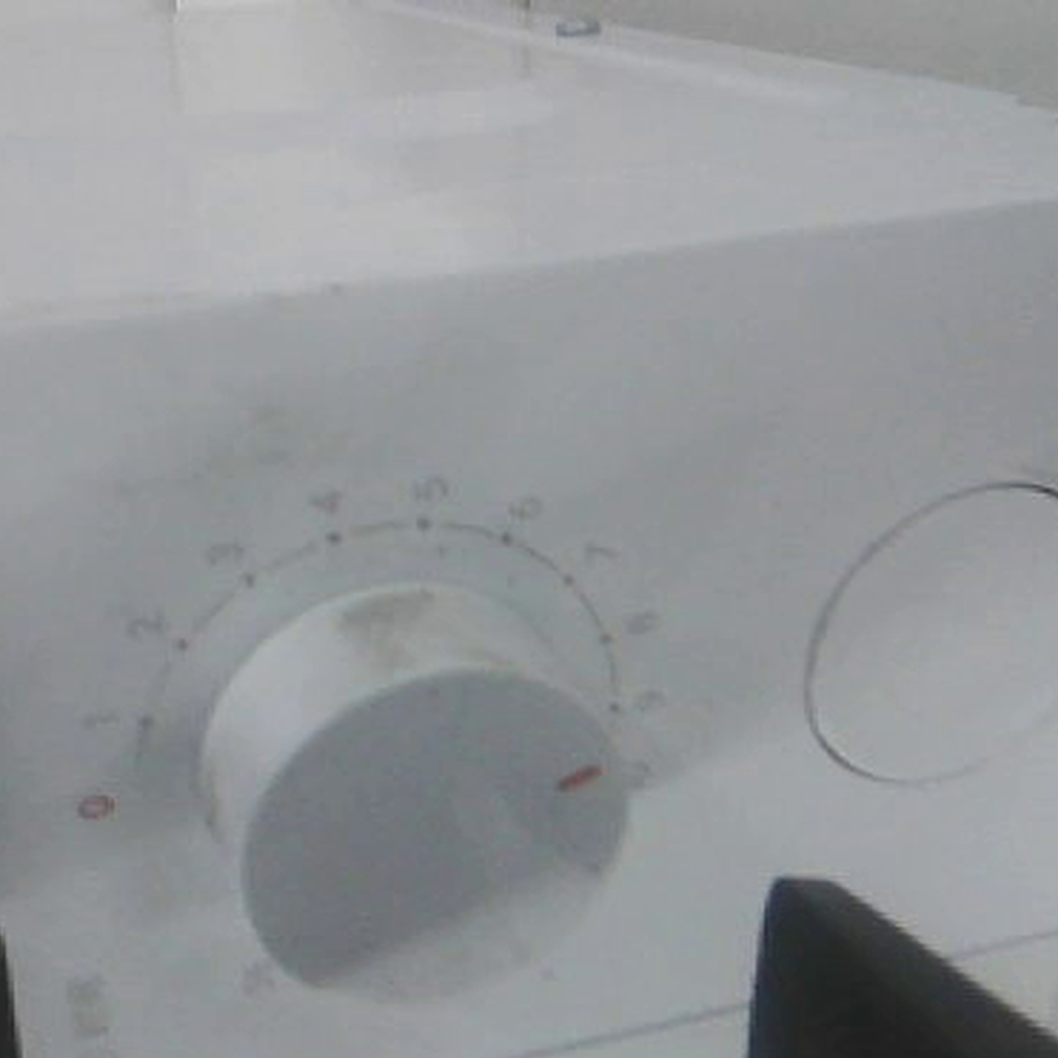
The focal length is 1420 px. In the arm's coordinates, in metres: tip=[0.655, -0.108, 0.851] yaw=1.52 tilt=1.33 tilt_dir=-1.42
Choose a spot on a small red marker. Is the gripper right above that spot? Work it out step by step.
Small red marker: at (580, 779)
Where the gripper would land: (840, 913)
Gap right in the image ≈ -0.010 m
Gap up in the image ≈ 0.013 m
Image right, in the arm's axes = (cos(yaw), sin(yaw)) = (cos(1.52), sin(1.52)) = (0.051, 0.999)
Image up, in the arm's axes = (-sin(yaw), cos(yaw)) = (-0.999, 0.051)
Move = gap right × image right + gap up × image up = -0.010 × (0.051, 0.999) + 0.013 × (-0.999, 0.051) = (-0.013, -0.009) m
Target = tip + move = (0.655, -0.108) + (-0.013, -0.009) = (0.642, -0.117) m
Length of the move = √((-0.013)² + (-0.009)²) = 0.016 m
Lined up (within 0.02 m)? 0.016 < 0.02, so yes
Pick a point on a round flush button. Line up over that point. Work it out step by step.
Round flush button: at (959, 637)
Where the gripper would land: (840, 913)
Gap right in the image ≈ -0.024 m (measured parallel to the ground, though from here the point appears right of the landing spot)
Gap up in the image ≈ 0.012 m
Image right, in the arm's axes = (cos(yaw), sin(yaw)) = (cos(1.52), sin(1.52)) = (0.051, 0.999)
Image up, in the arm's axes = (-sin(yaw), cos(yaw)) = (-0.999, 0.051)
Move = gap right × image right + gap up × image up = -0.024 × (0.051, 0.999) + 0.012 × (-0.999, 0.051) = (-0.013, -0.023) m
Target = tip + move = (0.655, -0.108) + (-0.013, -0.023) = (0.642, -0.131) m
Length of the move = √((-0.013)² + (-0.023)²) = 0.026 m
Lined up already (within 0.02 m)? 0.026 ≥ 0.02, so no
